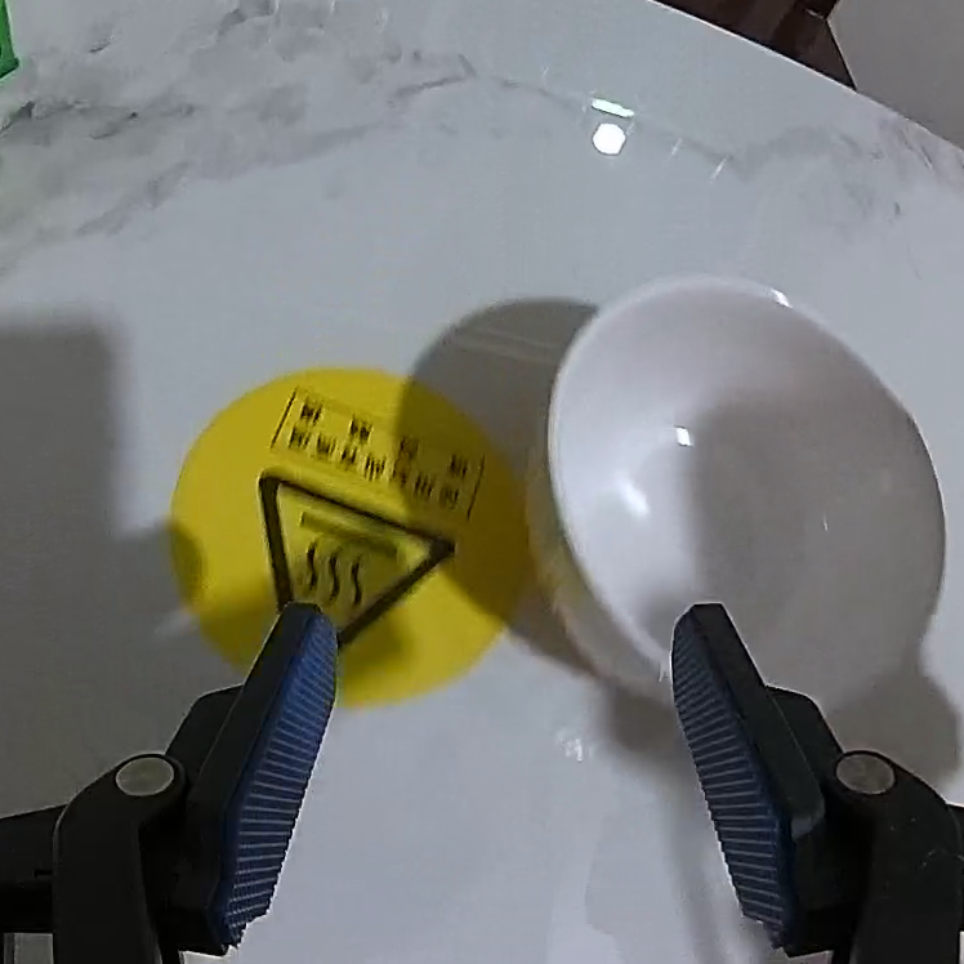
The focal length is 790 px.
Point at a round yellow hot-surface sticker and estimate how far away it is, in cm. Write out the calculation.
Position in the image: (355, 494)
Edges: (181, 472), (521, 592)
Apparent span = sqrt((521 - 181)^2 + (592 - 472)^2) = 361 px
Actual span: about 10.0 cm
Depth = focal length * actual span / apparent span = 790 * 10.0 / 361 = 21.9 cm
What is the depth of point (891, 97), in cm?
100.3
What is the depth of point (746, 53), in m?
0.391
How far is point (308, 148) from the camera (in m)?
0.270
